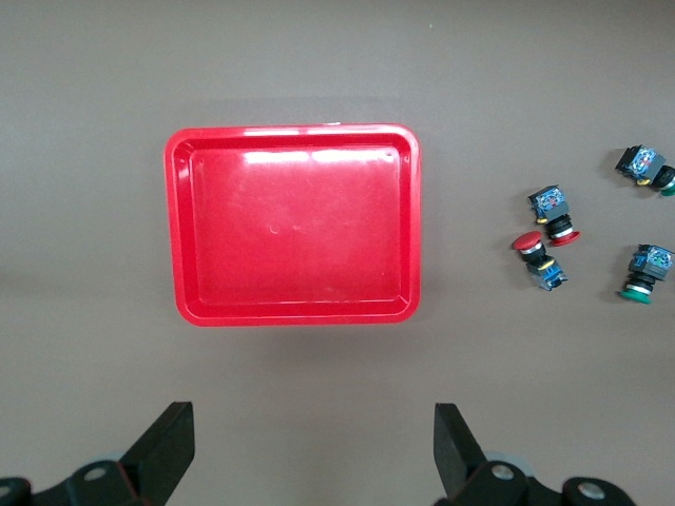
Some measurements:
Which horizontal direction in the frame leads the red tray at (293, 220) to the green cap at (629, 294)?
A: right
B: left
A
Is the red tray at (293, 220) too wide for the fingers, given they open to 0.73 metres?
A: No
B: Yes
A
